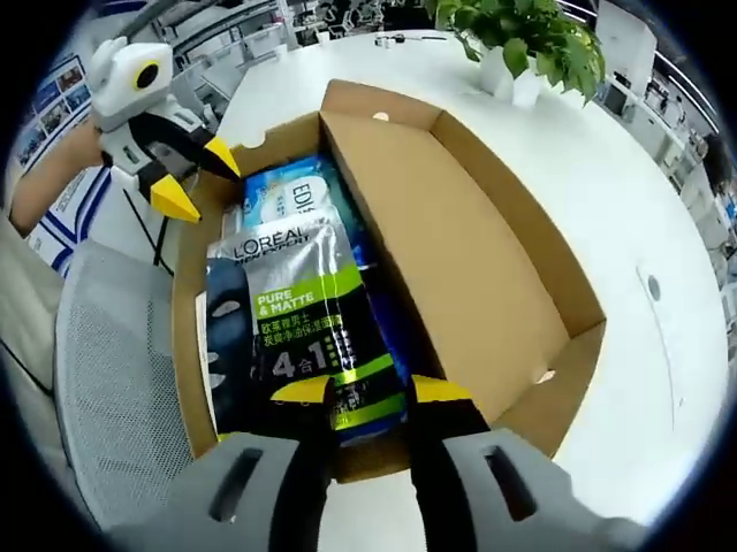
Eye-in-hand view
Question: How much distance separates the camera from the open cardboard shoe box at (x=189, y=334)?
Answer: about 138 mm

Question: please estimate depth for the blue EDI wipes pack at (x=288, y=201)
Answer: about 222 mm

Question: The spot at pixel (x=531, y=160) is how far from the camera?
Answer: about 268 mm

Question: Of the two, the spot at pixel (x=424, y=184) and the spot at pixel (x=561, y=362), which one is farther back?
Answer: the spot at pixel (x=424, y=184)

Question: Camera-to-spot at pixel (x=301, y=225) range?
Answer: about 188 mm

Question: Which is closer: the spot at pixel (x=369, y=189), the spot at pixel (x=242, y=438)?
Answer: the spot at pixel (x=242, y=438)

